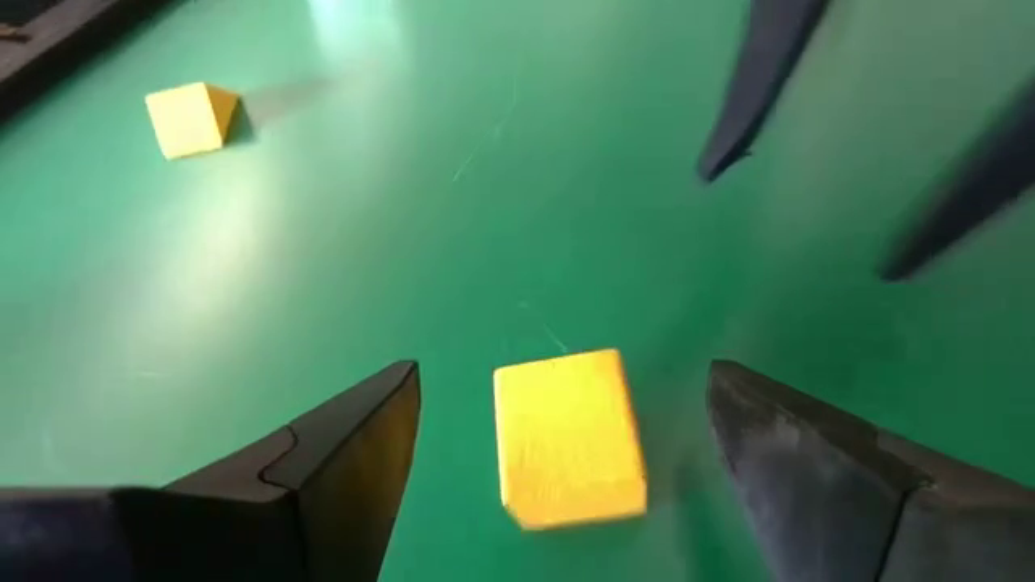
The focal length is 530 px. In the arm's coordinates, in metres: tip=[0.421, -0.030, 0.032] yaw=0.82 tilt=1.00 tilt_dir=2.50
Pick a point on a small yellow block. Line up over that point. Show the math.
Small yellow block: pixel (566, 437)
Where the gripper would land: (570, 392)
Offset right in the image: about -0.002 m
Offset up in the image: about -0.010 m
Image right, in the arm's axes = (cos(yaw), sin(yaw)) = (cos(0.82), sin(0.82)) = (0.682, 0.731)
Image up, in the arm's axes = (-sin(yaw), cos(yaw)) = (-0.731, 0.682)
Move = offset right * image right + offset up * image up = -0.002 * (0.682, 0.731) + (-0.010) * (-0.731, 0.682) = (0.006, -0.008) m
New position = tip + move = (0.421, -0.030) + (0.006, -0.008) = (0.427, -0.038) m
Length of the move = sqrt(0.006^2 + (-0.008)^2) = 0.010 m
Already lined up (within 0.02 m)? 0.010 < 0.02, so yes
